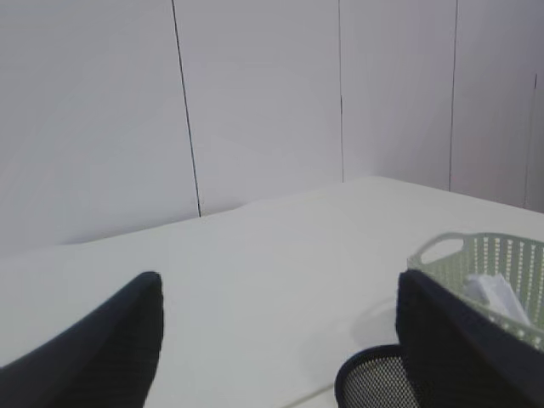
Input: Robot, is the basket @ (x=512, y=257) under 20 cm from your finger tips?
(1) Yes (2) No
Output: (2)
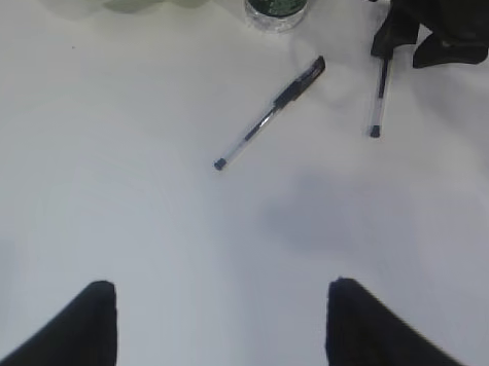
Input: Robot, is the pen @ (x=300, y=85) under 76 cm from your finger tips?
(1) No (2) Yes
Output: (2)
